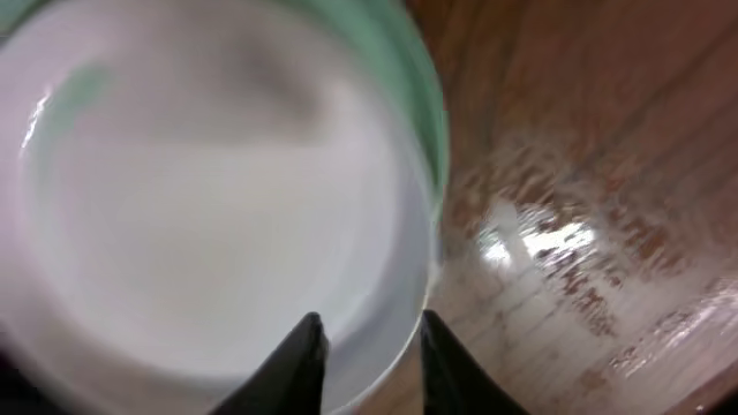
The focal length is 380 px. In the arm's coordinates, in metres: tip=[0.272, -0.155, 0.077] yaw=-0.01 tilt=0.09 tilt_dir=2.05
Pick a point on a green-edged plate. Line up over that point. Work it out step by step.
Green-edged plate: at (421, 85)
Spot straight below the gripper: (373, 225)
Offset right in the picture ~ 0.018 m
Offset up in the picture ~ 0.059 m
Picture right, in the arm's axes = (cos(yaw), sin(yaw)) = (cos(-0.01), sin(-0.01)) = (1.000, -0.010)
Picture up, in the arm's axes = (-sin(yaw), cos(yaw)) = (0.010, 1.000)
Move = offset right * picture right + offset up * picture up = 0.018 * (1.000, -0.010) + 0.059 * (0.010, 1.000) = (0.019, 0.059) m
Goal = tip + move = (0.272, -0.155) + (0.019, 0.059) = (0.291, -0.096) m
Distance to move = sqrt(0.019**2 + 0.059**2) = 0.062 m
Lined up before the move (within 0.02 m)? 0.062 >= 0.02, so no
